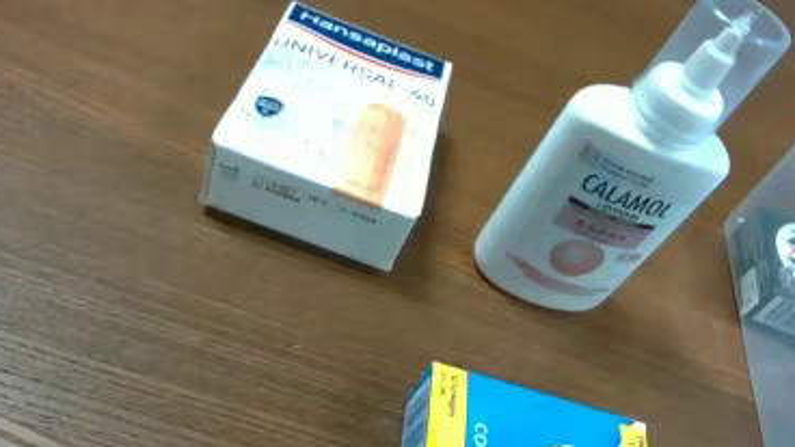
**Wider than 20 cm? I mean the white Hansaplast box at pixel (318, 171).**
No

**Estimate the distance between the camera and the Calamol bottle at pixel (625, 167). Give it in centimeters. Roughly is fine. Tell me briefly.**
24 cm or so.

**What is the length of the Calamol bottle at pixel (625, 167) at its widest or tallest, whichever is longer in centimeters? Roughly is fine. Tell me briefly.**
It measures roughly 14 cm.

